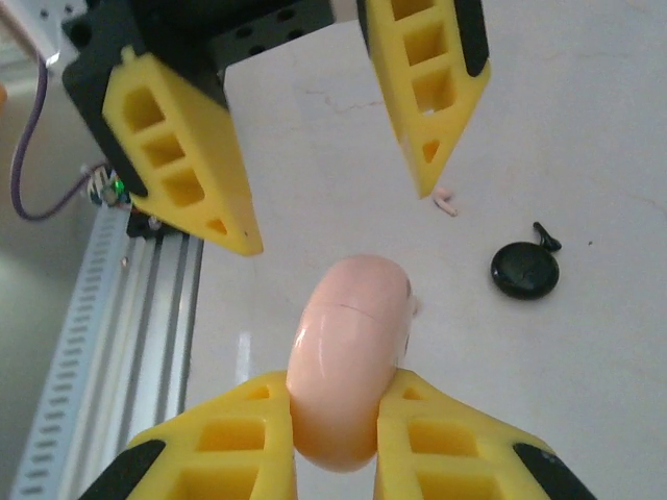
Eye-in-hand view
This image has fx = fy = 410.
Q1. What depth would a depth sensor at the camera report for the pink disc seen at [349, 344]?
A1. 0.075 meters

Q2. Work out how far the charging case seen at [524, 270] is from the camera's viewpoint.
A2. 0.313 meters

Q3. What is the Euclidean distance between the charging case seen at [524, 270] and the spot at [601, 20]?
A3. 0.388 meters

